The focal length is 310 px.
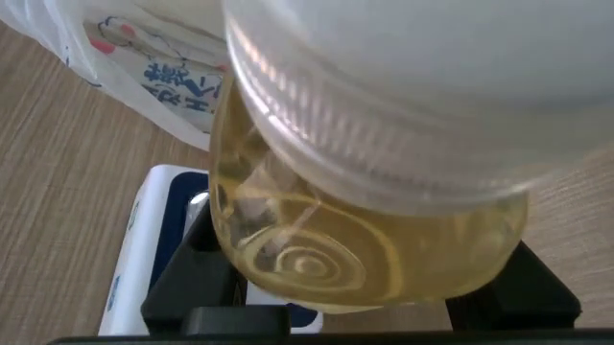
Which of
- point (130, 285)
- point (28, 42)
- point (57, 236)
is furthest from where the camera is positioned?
point (28, 42)

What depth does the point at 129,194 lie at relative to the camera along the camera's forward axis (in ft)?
0.728

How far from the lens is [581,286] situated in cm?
26.3

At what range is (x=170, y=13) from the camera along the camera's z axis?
309 mm

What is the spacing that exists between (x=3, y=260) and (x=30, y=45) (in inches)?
6.51

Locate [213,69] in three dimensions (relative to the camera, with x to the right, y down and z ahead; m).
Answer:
(-0.094, -0.102, 0.314)

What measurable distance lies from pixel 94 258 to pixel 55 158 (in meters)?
0.075

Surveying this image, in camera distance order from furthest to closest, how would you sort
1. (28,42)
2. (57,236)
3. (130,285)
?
1. (28,42)
2. (57,236)
3. (130,285)

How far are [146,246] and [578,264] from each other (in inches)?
13.31

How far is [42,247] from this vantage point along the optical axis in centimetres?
18.4

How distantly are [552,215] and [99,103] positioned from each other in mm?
408

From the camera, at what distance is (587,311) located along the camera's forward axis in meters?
0.255

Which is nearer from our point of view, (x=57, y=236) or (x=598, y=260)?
(x=57, y=236)

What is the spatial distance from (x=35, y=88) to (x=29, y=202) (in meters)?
0.090

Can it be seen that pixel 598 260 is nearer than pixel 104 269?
No

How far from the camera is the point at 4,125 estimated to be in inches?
8.07

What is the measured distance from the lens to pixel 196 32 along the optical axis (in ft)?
1.064

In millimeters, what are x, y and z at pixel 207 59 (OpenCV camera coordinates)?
(-101, -113, 317)

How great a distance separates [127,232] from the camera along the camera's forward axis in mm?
195

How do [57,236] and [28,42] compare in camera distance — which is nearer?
[57,236]

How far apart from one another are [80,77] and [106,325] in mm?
190

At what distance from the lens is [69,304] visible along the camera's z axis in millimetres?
178

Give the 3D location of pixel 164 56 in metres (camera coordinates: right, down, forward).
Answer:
(-0.135, -0.109, 0.296)
